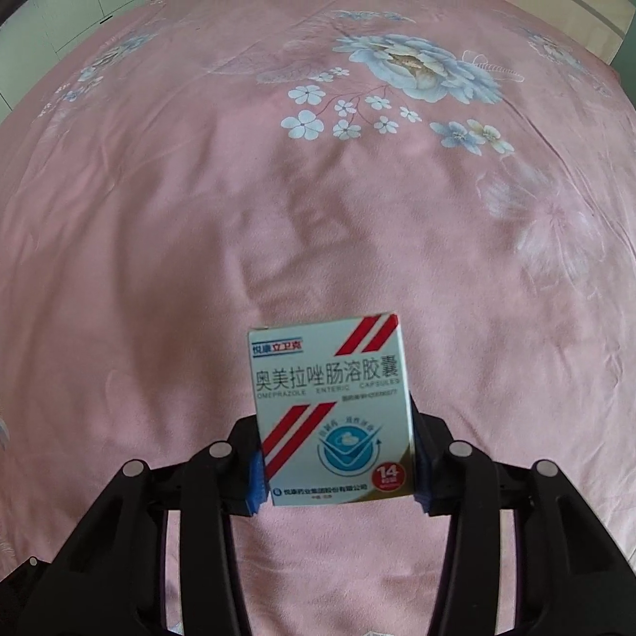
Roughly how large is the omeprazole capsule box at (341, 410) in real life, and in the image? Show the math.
Physical span ≈ 4.3 cm
Edges: (257, 421), (410, 402)
Span in the image = √((410 − 257)² + (421 − 402)²) = 154 px
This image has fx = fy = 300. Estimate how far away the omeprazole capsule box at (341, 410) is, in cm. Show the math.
Distance from the camera = focal length × physical span / span in the image = 300 × 4.3 / 154 = 8.4 cm
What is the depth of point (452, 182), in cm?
20.2
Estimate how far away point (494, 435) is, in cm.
15.7
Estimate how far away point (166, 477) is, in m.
0.067
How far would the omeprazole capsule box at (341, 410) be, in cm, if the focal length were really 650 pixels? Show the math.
Distance from the camera = focal length × physical span / span in the image = 650 × 4.3 / 154 = 18.1 cm
